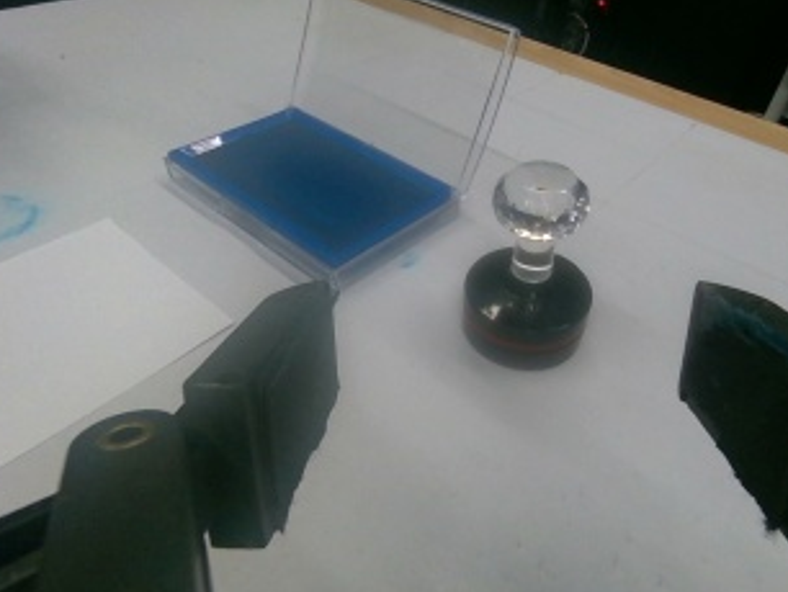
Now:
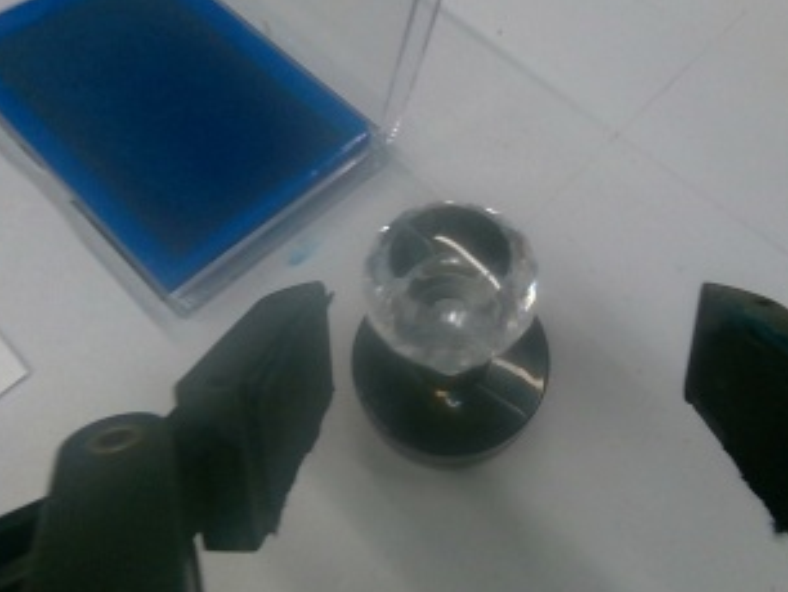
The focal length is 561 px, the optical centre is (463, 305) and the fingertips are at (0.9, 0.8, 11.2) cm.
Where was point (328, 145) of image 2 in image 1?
[425, 197]
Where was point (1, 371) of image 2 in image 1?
[215, 321]
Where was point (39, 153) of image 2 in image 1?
[239, 202]
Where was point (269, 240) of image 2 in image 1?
[387, 253]
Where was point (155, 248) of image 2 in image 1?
[319, 246]
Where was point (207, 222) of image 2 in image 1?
[348, 237]
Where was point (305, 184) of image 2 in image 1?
[410, 218]
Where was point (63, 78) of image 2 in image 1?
[248, 168]
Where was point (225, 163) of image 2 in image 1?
[358, 207]
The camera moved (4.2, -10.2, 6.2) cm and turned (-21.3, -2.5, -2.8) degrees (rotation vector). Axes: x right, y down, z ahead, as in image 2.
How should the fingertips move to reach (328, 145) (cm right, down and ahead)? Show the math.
Same point in image 1: (425, 197)
Lens distortion: small
Corrected for the turn = (425, 197) rotated by (21.3, 2.5, 2.8) degrees = (458, -49)
Parallax in y = -49 - 145 = -194 px
Pixels from centre = -49 - 305 = -354 px
Depth = (focal length * move down - pixels from centre * move ahead) / parallax = (561 * (-10.2) - (-354) * 6.2) / (-194) = (-5722.2 - (-2194.8)) / (-194) = -3527.4 / (-194) = 18.2 cm
Right of the camera = (x - centre x) * depth / focal length = (328 - 463) * 18.2 / 561 = -4.4 cm
Down from the camera = (y - centre y) * depth / focal length = (145 - 305) * 18.2 / 561 = -5.2 cm
From the fingertips = (right, down, depth) - fingertips = (-4.4, -5.2, 18.2) - (0.9, 0.8, 11.2) = (-5.3, -6.0, 7.0) cm
Between the fingers? no
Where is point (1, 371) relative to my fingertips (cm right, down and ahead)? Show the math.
Same point in image 1: (215, 321)
Lens distortion: small
Corrected for the turn = (215, 321) rotated by (21.3, 2.5, 2.8) degrees = (234, 94)
Parallax in y = 94 - 371 = -277 px
Pixels from centre = 94 - 305 = -211 px
Depth = (focal length * move down - pixels from centre * move ahead) / parallax = (561 * (-10.2) - (-211) * 6.2) / (-277) = (-5722.2 - (-1308.2)) / (-277) = -4414 / (-277) = 15.9 cm
Right of the camera ~ -13.3 cm
Down from the camera ~ 1.9 cm
From the fingertips = (right, down, depth) - fingertips = (-13.3, 1.9, 15.9) - (0.9, 0.8, 11.2) = (-14.2, 1.1, 4.7) cm
Between the fingers? no
